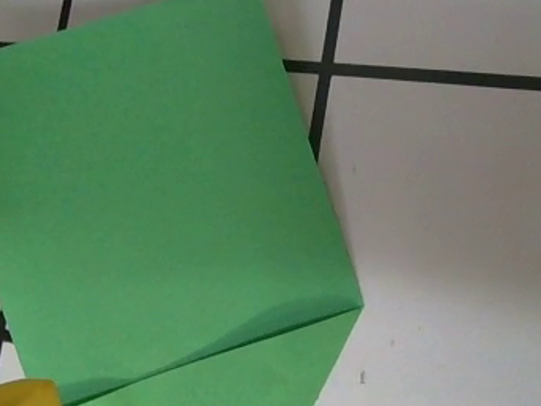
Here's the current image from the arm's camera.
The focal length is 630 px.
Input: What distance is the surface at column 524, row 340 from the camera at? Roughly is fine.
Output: 16 cm.
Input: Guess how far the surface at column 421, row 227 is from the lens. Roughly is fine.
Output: 17 cm.
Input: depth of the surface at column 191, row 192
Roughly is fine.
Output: 18 cm.
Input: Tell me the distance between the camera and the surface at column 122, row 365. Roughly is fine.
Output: 18 cm.
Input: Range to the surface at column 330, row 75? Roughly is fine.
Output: 19 cm.
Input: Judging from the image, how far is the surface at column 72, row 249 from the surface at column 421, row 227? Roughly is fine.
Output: 10 cm.
